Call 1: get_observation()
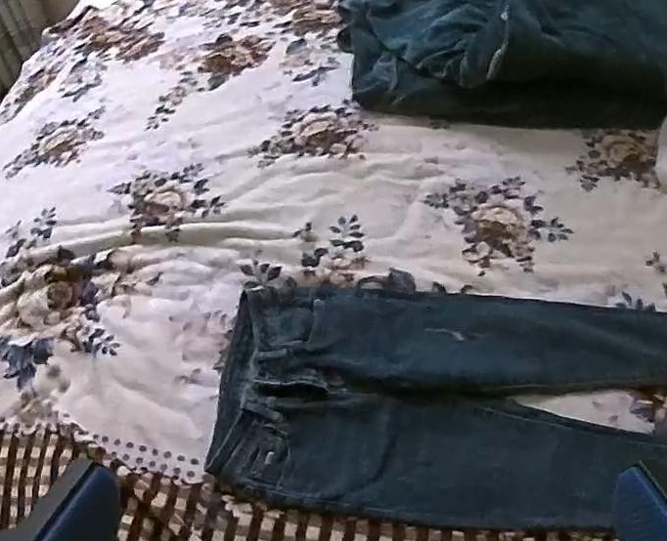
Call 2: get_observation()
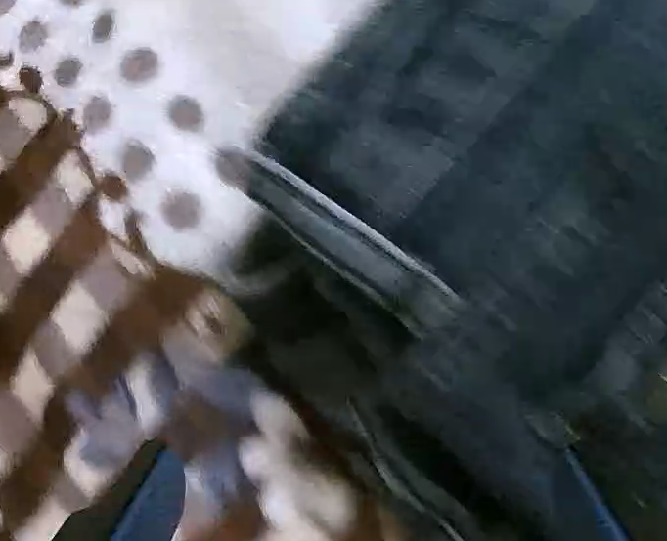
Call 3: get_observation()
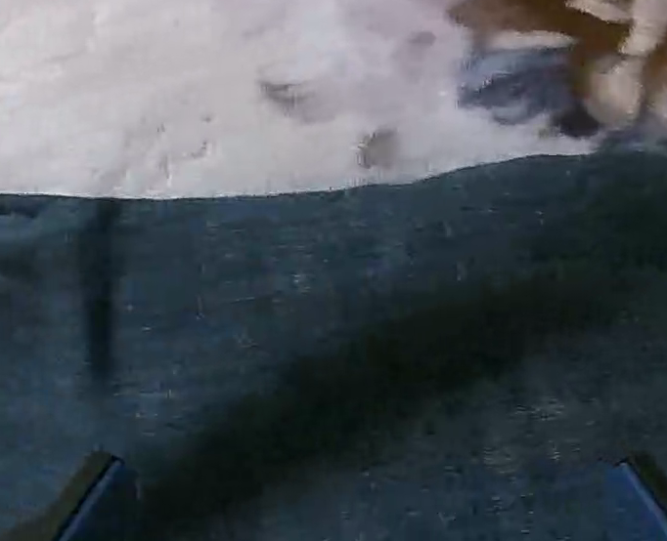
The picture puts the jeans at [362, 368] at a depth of 17.5 cm.
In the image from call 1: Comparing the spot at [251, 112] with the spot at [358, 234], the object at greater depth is the spot at [251, 112].
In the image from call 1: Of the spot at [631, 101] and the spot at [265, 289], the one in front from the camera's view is the spot at [265, 289].
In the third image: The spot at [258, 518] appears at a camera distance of 16.8 cm.
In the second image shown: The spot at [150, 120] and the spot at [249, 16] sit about 4.6 cm from each other.
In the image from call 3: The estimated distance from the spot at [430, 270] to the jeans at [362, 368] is 3.5 cm.
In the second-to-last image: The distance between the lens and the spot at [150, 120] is 18.1 cm.
